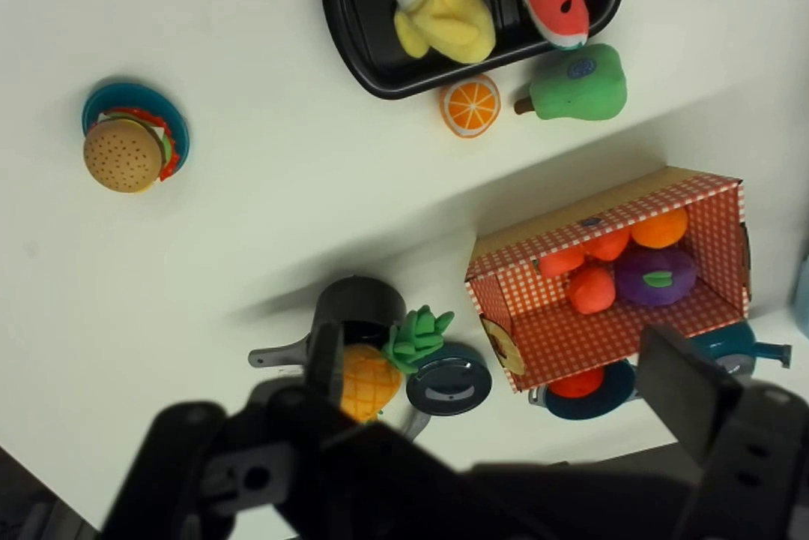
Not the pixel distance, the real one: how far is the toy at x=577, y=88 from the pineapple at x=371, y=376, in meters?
0.334
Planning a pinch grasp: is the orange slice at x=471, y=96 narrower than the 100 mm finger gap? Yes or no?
Yes.
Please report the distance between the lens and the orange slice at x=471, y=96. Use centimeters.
50.2
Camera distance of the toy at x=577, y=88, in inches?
19.2
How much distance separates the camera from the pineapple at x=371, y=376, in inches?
22.0
